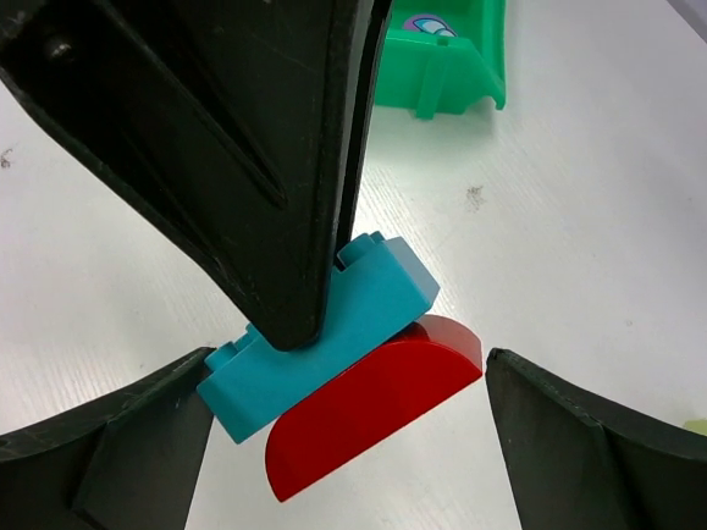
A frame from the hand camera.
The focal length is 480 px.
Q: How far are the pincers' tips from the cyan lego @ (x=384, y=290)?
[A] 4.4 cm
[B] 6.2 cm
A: [A]
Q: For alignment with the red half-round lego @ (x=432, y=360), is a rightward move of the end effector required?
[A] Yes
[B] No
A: [A]
